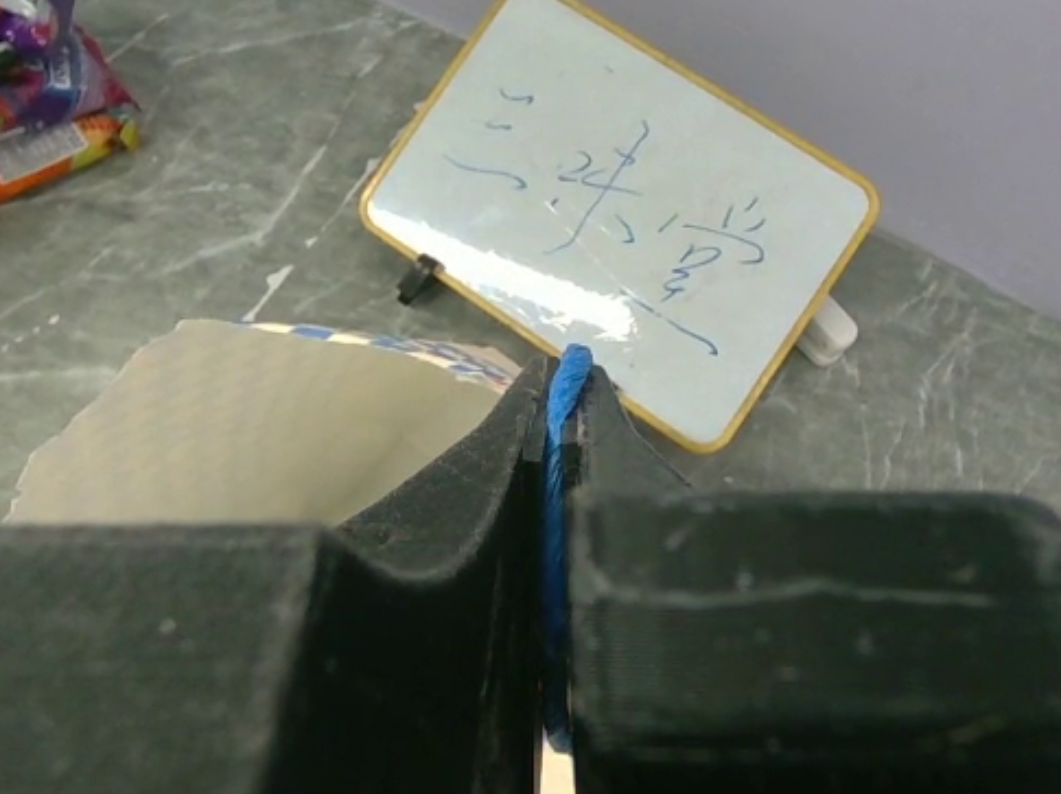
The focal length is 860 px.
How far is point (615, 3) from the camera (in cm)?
67.5
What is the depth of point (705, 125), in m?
0.579
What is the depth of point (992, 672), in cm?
3.8
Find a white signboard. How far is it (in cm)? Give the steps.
Location: (618, 215)
Endpoints: (439, 84), (801, 332)
Apparent size = sqrt((801 - 439)^2 + (332 - 84)^2) = 439 px
Actual size: about 29.9 cm
Distance from the camera = focal length * actual size / apparent size = 860 * 29.9 / 439 = 58.6 cm
